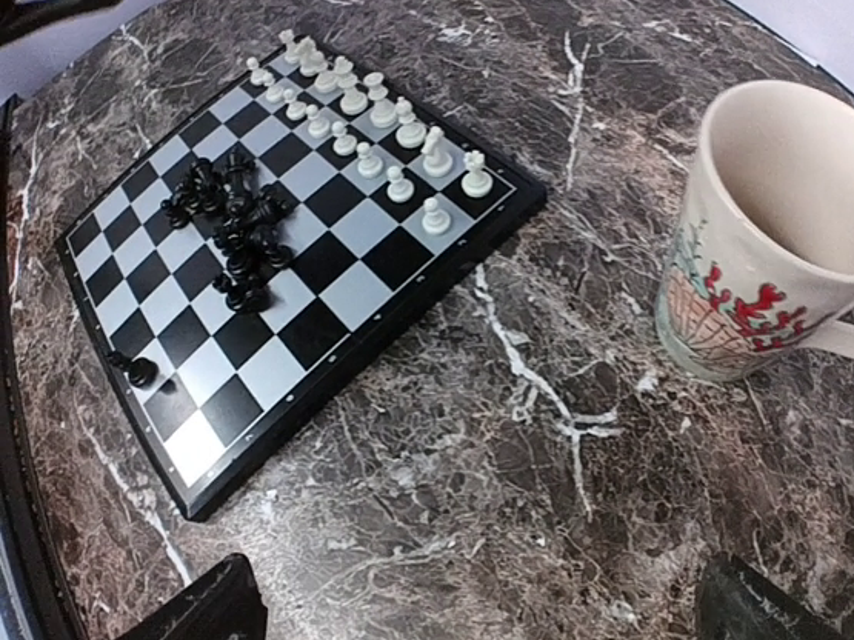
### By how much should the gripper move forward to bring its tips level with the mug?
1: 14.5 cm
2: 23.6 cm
1

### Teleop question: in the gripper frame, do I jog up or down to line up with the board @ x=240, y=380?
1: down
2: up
1

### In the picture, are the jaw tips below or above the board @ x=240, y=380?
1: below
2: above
1

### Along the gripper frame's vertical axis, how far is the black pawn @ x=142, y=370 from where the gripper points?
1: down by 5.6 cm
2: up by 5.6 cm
1

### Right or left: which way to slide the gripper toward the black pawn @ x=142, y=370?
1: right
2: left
2

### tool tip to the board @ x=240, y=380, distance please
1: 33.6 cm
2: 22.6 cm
2

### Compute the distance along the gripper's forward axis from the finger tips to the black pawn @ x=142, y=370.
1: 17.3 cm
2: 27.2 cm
1

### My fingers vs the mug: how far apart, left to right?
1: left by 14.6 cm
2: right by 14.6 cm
2

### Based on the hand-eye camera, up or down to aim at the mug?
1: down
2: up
2

